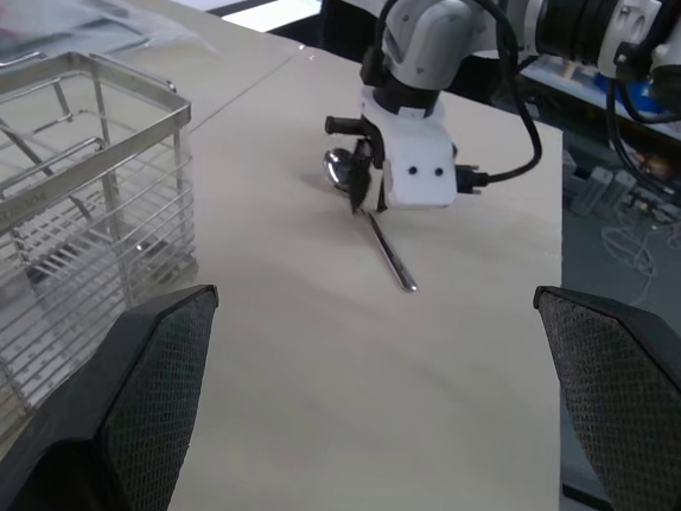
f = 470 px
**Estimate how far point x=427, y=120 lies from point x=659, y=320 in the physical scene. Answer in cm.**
30

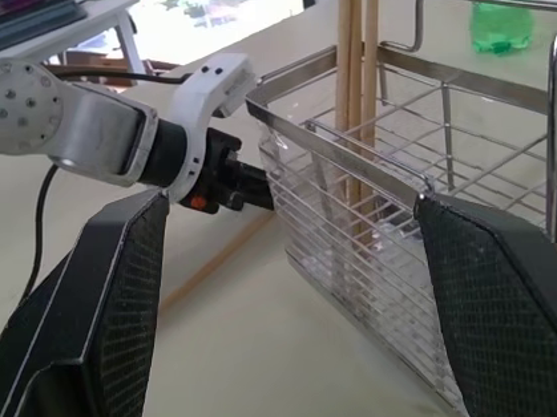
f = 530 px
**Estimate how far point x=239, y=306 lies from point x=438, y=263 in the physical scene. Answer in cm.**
29

